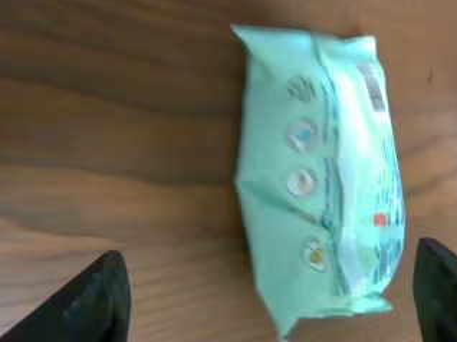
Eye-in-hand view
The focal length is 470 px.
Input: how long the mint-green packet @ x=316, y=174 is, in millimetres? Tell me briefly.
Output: At its longest, the mint-green packet @ x=316, y=174 measures roughly 112 mm.
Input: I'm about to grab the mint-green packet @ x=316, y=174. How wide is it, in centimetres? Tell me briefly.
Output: The width across the mint-green packet @ x=316, y=174 works out to 7.0 cm.
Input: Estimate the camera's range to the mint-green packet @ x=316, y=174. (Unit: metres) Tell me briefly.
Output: Seen from the camera, the mint-green packet @ x=316, y=174 lies at a depth of 0.176 m.
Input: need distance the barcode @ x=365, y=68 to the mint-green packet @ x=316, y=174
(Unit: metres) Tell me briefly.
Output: distance from the barcode @ x=365, y=68 to the mint-green packet @ x=316, y=174 is roughly 0.052 m
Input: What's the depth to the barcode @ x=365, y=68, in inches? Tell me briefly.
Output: The depth of the barcode @ x=365, y=68 is 7.7 in.
